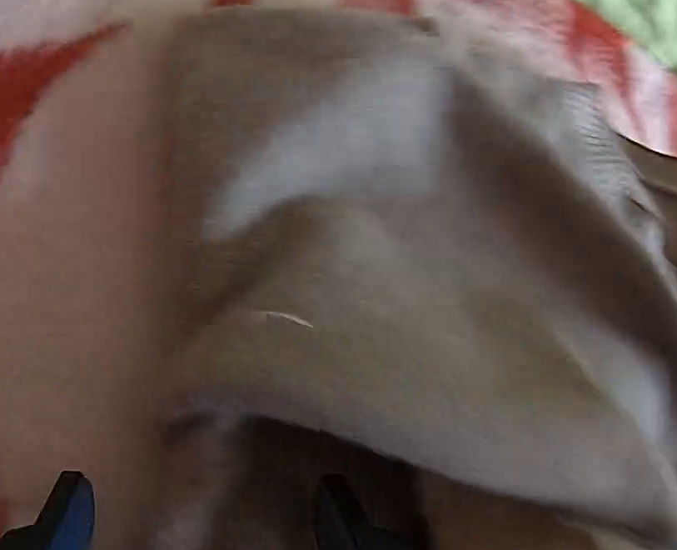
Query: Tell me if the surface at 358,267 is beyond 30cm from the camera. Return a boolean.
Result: false
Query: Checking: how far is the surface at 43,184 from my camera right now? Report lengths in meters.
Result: 0.151m
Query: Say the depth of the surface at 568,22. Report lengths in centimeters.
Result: 32.1cm
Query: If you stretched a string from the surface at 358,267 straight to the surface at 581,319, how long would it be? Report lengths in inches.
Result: 3.4in
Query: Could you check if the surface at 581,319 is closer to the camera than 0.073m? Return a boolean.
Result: false
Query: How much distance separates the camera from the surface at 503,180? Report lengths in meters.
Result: 0.175m
